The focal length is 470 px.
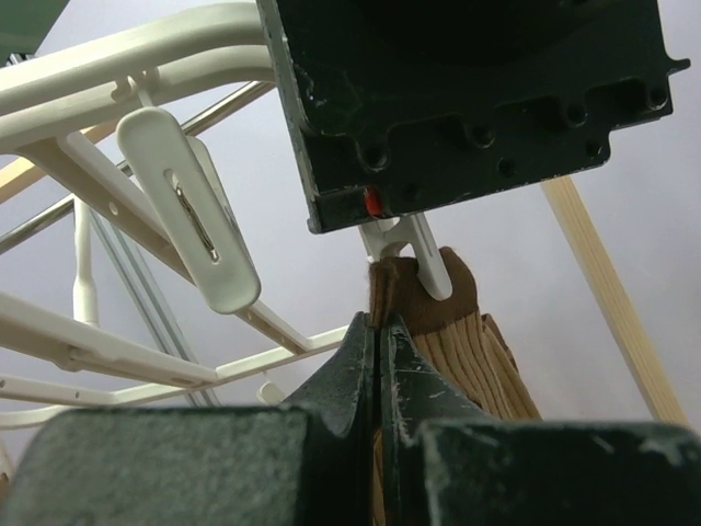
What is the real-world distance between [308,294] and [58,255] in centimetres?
38.3

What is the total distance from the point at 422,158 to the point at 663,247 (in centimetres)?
41.7

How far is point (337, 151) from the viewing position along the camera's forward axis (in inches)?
3.26

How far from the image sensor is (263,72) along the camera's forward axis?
0.399 feet

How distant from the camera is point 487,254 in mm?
499

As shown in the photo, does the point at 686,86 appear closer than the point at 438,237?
Yes

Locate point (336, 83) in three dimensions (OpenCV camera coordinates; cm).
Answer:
(-0.2, -2.9, 7.7)

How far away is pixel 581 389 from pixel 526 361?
6.1cm

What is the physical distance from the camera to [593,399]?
47.3 cm

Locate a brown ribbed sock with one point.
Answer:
(467,356)

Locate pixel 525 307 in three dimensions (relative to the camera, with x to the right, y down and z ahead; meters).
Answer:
(0.185, 0.047, 0.490)

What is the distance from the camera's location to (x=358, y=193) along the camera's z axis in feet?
0.310

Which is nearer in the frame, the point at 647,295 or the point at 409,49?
the point at 409,49

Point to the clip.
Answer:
[427,261]

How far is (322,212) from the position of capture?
3.82 inches

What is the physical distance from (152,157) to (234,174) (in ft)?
1.822

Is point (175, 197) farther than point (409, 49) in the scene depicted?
Yes

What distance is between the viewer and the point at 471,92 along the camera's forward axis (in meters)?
0.082

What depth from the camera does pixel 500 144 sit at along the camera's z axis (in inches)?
3.46
